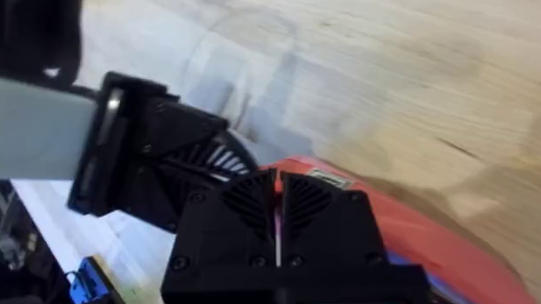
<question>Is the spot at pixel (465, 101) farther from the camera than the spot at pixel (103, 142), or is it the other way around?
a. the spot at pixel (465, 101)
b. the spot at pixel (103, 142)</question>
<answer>a</answer>
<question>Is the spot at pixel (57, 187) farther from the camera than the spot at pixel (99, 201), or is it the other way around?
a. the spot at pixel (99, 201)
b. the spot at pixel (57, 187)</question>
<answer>b</answer>
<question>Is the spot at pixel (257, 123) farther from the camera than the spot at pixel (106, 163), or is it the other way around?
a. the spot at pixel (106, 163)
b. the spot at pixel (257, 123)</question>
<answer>b</answer>
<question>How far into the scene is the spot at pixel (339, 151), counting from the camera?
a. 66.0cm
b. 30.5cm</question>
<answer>b</answer>
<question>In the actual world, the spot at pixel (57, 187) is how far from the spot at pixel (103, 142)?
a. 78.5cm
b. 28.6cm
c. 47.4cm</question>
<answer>c</answer>
